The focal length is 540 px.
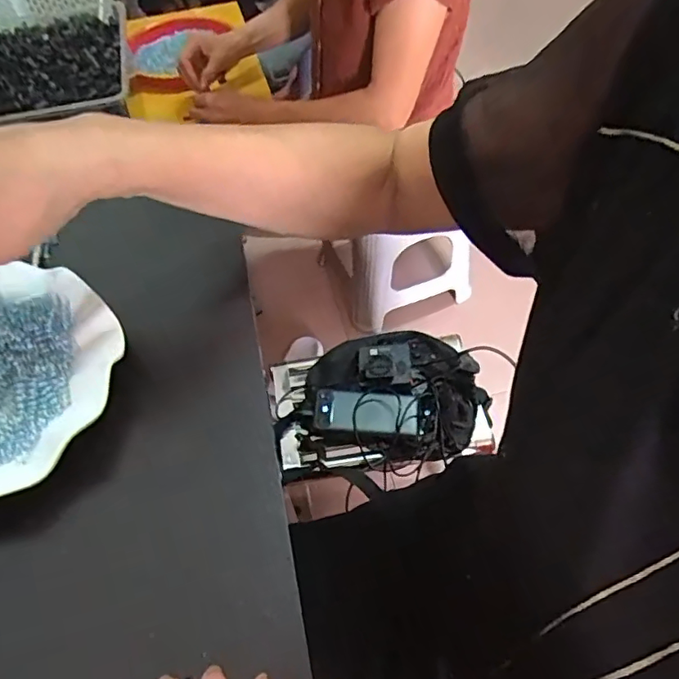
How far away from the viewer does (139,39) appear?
1044mm

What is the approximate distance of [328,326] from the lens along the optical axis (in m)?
1.305

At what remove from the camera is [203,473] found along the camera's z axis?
360 millimetres

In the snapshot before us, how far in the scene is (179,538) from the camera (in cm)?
34.7

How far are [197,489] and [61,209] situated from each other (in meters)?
0.190

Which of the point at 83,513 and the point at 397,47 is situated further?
the point at 397,47

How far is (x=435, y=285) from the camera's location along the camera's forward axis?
3.980 feet

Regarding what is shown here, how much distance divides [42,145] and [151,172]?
5.5 cm

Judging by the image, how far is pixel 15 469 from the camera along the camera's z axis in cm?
29.2

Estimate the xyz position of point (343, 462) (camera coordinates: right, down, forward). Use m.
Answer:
(0.005, 0.178, 0.756)

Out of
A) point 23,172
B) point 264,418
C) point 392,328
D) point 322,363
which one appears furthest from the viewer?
point 392,328

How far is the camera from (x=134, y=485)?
0.344 meters

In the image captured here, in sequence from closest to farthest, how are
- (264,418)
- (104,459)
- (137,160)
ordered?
(137,160) < (104,459) < (264,418)

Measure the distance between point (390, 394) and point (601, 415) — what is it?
56.3cm

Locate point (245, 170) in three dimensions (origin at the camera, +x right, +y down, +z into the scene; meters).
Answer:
(-0.059, -0.104, 0.345)

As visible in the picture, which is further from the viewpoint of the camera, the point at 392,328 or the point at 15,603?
the point at 392,328

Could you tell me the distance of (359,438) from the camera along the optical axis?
2.504ft

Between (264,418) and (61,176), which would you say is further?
(264,418)

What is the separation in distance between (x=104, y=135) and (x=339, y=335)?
104.2cm

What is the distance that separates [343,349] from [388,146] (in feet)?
1.649

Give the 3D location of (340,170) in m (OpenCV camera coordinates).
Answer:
(0.001, -0.112, 0.375)

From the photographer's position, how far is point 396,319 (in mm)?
1251

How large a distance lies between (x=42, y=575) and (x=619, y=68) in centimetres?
38.7
